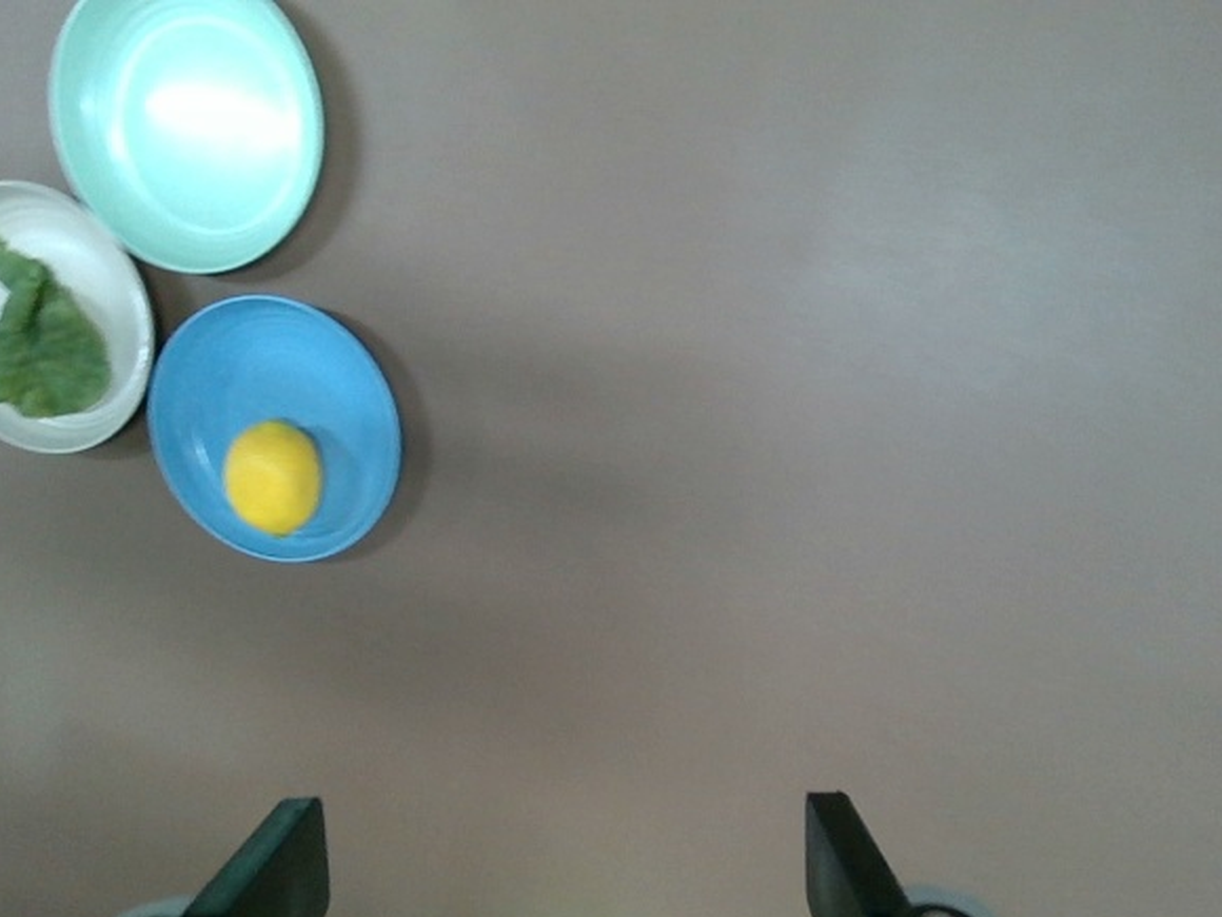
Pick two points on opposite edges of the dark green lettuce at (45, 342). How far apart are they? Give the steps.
Real size: about 11.6 cm
Opposite edges: (35, 259), (55, 416)
Size in pixels = sqrt((55 - 35)^2 + (416 - 259)^2) = 158 px
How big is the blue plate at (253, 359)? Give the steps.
Real size: about 19.6 cm
Opposite edges: (213, 304), (336, 551)
Size in pixels = sqrt((336 - 213)^2 + (551 - 304)^2) = 276 px
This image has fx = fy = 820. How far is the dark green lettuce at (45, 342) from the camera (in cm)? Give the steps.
Distance = focal length * real size / size in pixels = 820 * 11.6 / 158 = 60.2 cm
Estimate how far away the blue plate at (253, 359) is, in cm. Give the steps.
Distance = focal length * real size / size in pixels = 820 * 19.6 / 276 = 58.2 cm
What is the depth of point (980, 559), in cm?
55.3
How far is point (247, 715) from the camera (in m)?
0.69
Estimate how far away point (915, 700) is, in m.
0.58
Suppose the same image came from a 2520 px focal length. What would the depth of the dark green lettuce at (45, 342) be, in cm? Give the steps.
Distance = focal length * real size / size in pixels = 2520 * 11.6 / 158 = 185.0 cm
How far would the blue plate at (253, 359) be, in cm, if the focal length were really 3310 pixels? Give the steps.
Distance = focal length * real size / size in pixels = 3310 * 19.6 / 276 = 235.1 cm
